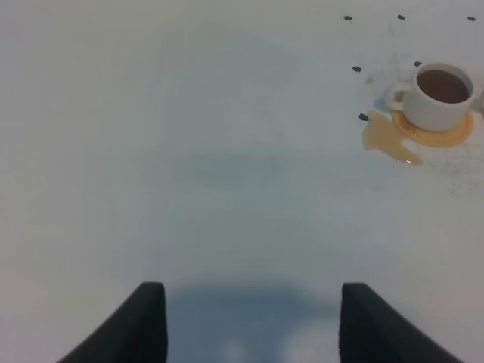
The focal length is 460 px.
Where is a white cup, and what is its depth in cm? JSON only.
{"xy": [432, 115], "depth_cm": 37.5}
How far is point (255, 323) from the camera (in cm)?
29.6
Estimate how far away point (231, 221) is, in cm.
34.0
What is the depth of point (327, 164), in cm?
37.1
